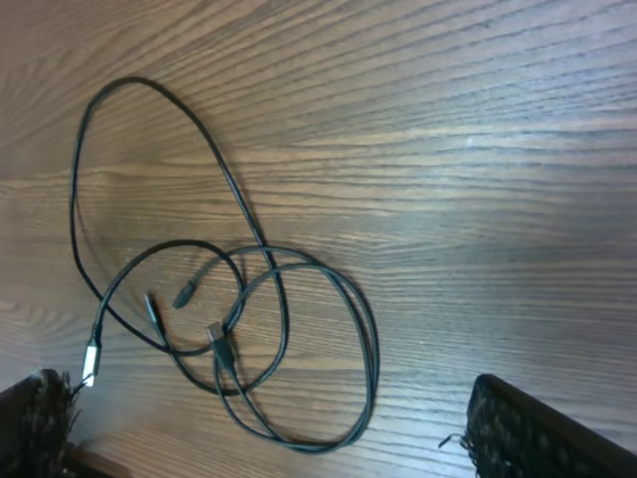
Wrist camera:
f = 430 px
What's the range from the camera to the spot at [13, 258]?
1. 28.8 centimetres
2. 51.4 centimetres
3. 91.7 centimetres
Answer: 2
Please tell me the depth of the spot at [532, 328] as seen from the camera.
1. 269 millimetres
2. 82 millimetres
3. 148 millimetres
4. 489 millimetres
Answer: 1
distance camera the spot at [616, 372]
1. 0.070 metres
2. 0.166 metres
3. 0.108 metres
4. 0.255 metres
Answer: 4
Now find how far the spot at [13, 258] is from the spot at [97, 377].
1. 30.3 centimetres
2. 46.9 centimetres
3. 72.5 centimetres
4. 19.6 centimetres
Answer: 4
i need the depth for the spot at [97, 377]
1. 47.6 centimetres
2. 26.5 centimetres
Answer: 1
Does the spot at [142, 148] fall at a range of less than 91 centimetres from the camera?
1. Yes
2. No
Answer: 1
